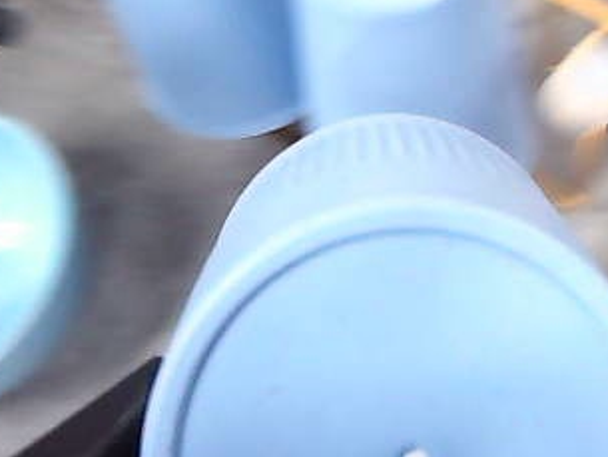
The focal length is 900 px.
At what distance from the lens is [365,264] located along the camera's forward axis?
0.297ft

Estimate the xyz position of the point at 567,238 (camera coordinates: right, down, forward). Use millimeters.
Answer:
(28, 1, 95)

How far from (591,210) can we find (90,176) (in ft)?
0.720

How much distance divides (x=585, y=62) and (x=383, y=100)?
0.065m

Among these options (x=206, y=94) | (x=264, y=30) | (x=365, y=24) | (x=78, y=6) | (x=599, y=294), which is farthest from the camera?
(x=78, y=6)

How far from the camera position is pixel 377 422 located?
93 millimetres

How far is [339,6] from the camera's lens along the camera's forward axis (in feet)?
0.768

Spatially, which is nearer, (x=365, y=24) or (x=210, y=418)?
(x=210, y=418)

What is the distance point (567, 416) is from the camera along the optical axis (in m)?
0.091

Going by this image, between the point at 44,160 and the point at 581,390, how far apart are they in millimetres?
292

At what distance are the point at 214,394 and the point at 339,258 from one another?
1.9 centimetres

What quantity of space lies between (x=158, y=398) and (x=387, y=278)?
26mm

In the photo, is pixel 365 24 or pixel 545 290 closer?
pixel 545 290

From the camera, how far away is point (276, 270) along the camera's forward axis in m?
0.091

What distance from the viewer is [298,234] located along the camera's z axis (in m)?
0.090

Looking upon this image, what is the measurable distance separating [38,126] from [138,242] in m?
0.086

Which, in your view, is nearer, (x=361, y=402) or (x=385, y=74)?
(x=361, y=402)

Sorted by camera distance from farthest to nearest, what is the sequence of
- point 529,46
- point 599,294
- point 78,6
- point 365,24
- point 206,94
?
point 78,6 → point 529,46 → point 206,94 → point 365,24 → point 599,294

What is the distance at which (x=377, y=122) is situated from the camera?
0.420 ft

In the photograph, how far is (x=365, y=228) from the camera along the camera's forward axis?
0.294 feet

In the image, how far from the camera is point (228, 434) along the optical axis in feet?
0.310

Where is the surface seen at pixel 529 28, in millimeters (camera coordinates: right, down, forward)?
(100, -89, 387)

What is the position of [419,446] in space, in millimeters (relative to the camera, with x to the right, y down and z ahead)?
(12, 22, 93)
